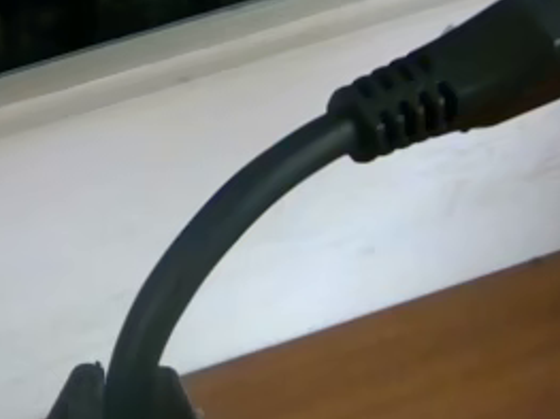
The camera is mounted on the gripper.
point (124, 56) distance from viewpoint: 55cm
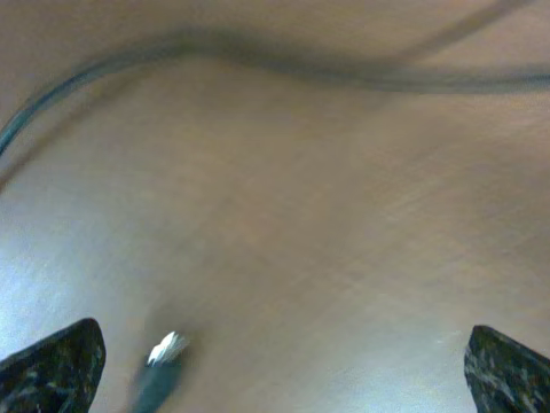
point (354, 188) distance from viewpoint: 19cm
